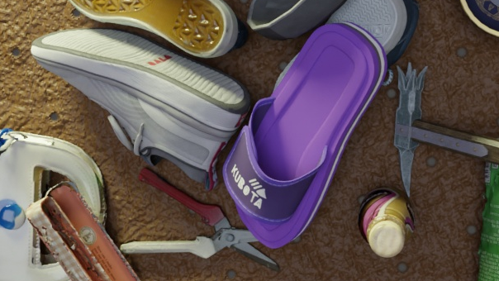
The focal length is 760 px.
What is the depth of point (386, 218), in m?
0.75
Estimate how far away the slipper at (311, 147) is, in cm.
76.6
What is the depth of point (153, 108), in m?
0.80
